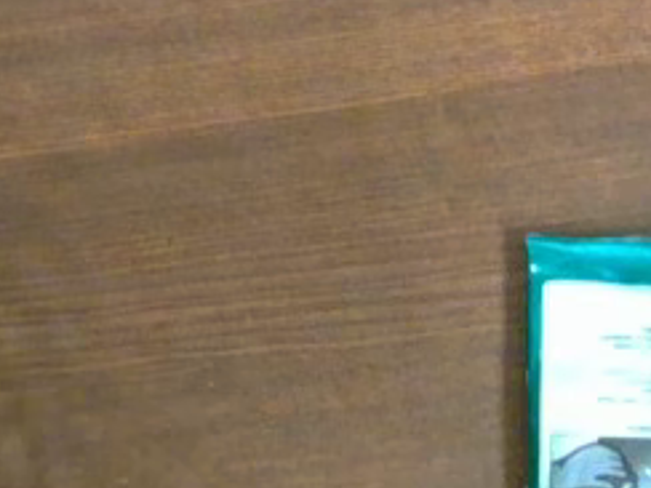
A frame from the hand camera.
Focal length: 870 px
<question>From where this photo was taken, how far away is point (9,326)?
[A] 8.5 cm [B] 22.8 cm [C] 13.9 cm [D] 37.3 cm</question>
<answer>[D]</answer>
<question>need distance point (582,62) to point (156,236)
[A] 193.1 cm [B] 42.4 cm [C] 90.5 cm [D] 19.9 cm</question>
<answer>[D]</answer>
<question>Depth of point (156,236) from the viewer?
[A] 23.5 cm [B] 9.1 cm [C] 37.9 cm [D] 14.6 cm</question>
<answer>[C]</answer>
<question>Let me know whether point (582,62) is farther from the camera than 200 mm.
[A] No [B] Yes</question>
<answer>[B]</answer>
